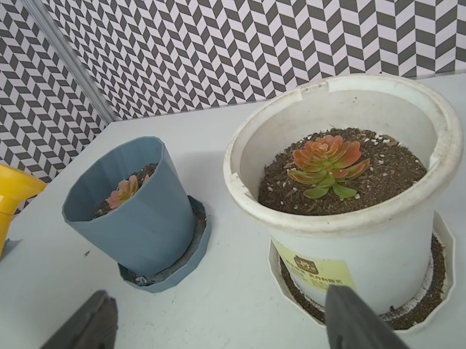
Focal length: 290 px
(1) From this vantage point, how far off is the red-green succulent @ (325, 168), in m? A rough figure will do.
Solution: 0.24 meters
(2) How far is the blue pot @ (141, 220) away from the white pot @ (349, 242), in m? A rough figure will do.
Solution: 0.20 meters
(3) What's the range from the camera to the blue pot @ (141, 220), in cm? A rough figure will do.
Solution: 30 centimeters
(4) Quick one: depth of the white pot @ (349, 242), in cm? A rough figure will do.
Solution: 17 centimeters
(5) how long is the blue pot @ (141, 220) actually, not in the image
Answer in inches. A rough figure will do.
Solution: 7 inches
